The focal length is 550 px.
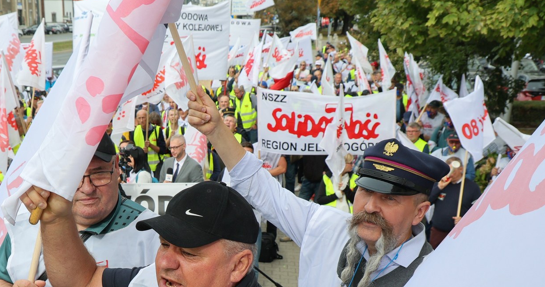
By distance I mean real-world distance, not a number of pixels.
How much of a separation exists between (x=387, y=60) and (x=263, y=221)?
5965 mm

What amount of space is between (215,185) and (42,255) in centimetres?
100

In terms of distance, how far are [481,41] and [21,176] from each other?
11.6 meters

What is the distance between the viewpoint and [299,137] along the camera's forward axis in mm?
6774

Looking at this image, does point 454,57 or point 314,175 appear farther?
point 454,57

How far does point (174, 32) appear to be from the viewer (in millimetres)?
2148

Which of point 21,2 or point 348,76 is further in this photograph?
point 21,2

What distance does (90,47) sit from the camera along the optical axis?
73.5 inches

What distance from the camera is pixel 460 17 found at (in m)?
8.37

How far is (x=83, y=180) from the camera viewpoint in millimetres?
2643

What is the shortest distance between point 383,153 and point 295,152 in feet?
13.6

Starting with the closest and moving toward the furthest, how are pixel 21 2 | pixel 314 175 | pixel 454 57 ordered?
1. pixel 314 175
2. pixel 454 57
3. pixel 21 2

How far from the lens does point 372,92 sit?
13037 millimetres

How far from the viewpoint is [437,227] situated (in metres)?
6.03

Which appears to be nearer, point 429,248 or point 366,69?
point 429,248

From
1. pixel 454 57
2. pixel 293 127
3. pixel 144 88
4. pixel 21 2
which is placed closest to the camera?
pixel 144 88

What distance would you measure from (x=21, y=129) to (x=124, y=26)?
6.63 meters

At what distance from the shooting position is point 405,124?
11.3 metres

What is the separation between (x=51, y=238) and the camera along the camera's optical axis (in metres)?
1.93

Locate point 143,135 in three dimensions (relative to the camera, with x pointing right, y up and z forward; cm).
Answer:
(-206, 13, 870)

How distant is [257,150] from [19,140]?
303cm

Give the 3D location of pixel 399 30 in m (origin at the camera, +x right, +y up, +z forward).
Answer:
(2.22, 1.97, 9.54)

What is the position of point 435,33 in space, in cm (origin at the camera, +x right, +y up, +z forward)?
(262, 177, 879)
